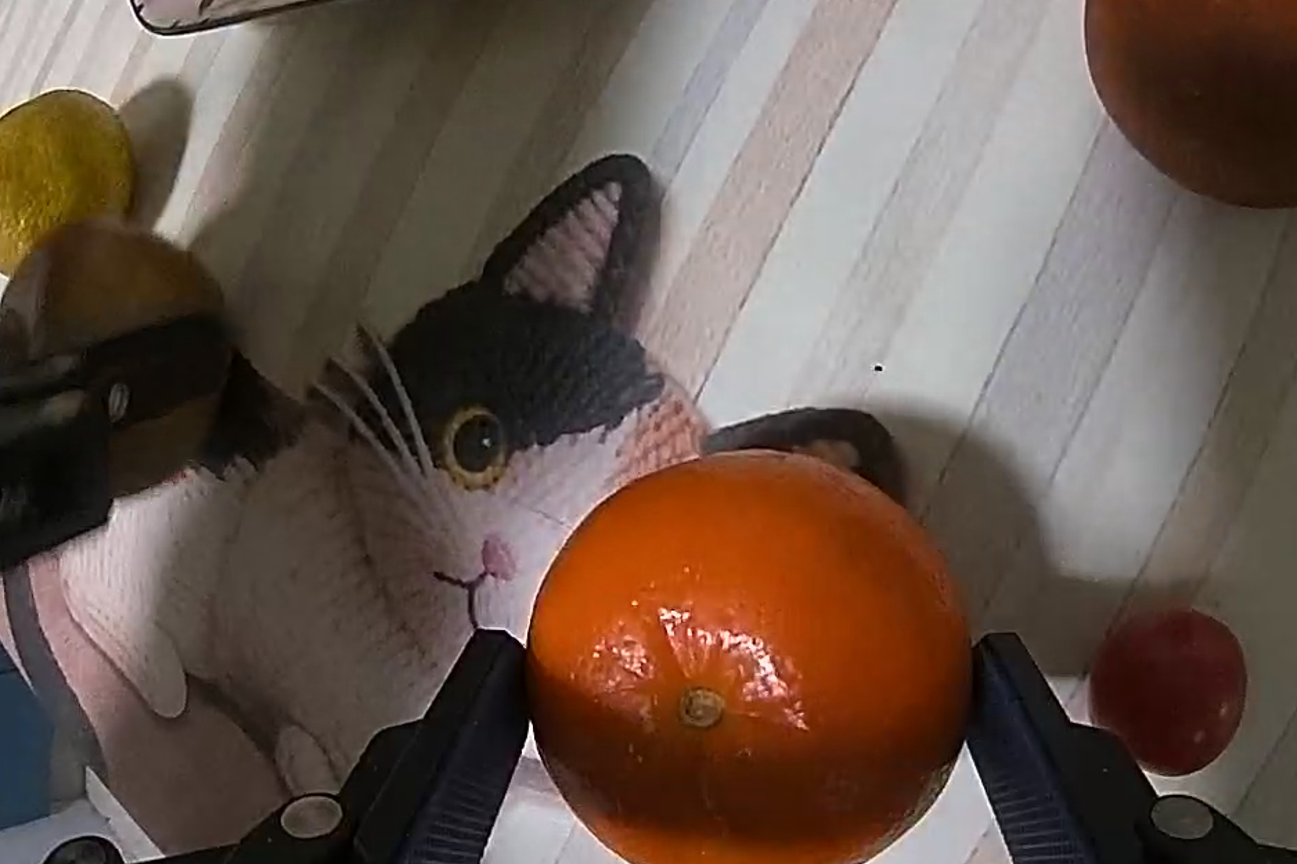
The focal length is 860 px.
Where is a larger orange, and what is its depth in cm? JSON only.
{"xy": [745, 645], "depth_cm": 9.2}
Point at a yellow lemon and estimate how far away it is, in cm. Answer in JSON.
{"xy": [53, 164], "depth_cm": 16.4}
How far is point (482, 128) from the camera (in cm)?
16.8
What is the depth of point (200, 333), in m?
0.151
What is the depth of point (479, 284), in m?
0.166
